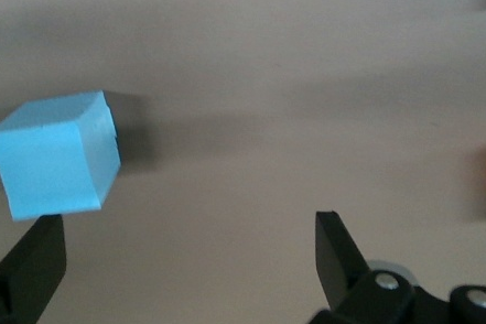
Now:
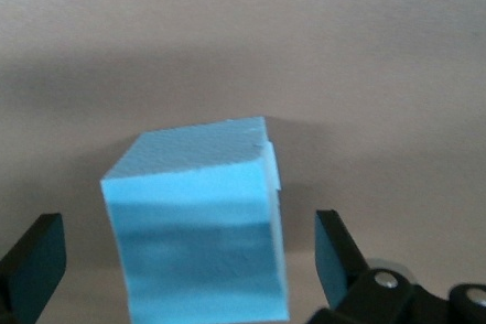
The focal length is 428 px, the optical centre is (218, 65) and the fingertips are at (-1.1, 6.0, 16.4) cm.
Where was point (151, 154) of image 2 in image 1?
[21, 117]
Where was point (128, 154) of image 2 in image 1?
[8, 117]
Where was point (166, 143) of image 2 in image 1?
[35, 109]
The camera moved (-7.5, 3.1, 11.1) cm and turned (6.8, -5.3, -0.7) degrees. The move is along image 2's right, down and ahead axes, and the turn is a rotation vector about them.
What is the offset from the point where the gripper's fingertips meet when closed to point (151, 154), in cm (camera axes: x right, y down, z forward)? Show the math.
Match in image 1: (21, 117)
Lens distortion: small
Without the rotation = (21, 117) rotated by (-6.8, 5.3, 0.7) degrees = (63, 164)
Parallax in x = 63 - 151 = -88 px
Pixels from centre = 63 - 218 = -155 px
Depth = (focal length * move right - pixels from centre * move ahead) / parallax = (428 * (-7.5) - (-155) * 11.1) / (-88) = (-3210 - (-1720.5)) / (-88) = -1489.5 / (-88) = 16.9 cm
Right of the camera = (x - centre x) * depth / focal length = (151 - 218) * 16.9 / 428 = -2.6 cm
Down from the camera = (y - centre y) * depth / focal length = (154 - 65) * 16.9 / 428 = 3.5 cm
Offset = (right, down, depth) - fingertips = (-2.6, 3.5, 16.9) - (-1.1, 6.0, 16.4) = (-1.5, -2.5, 0.5) cm
Between the fingers? no
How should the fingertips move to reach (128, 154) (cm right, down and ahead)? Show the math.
Match in image 1: (8, 117)
Lens distortion: small
Without the rotation = (8, 117) rotated by (-6.8, 5.3, 0.7) degrees = (50, 164)
Parallax in x = 50 - 128 = -78 px
Pixels from centre = 50 - 218 = -168 px
Depth = (focal length * move right - pixels from centre * move ahead) / parallax = (428 * (-7.5) - (-168) * 11.1) / (-78) = (-3210 - (-1864.8)) / (-78) = -1345.2 / (-78) = 17.2 cm
Right of the camera = (x - centre x) * depth / focal length = (128 - 218) * 17.2 / 428 = -3.6 cm
Down from the camera = (y - centre y) * depth / focal length = (154 - 65) * 17.2 / 428 = 3.6 cm
Offset = (right, down, depth) - fingertips = (-3.6, 3.6, 17.2) - (-1.1, 6.0, 16.4) = (-2.5, -2.4, 0.8) cm
Between the fingers? no
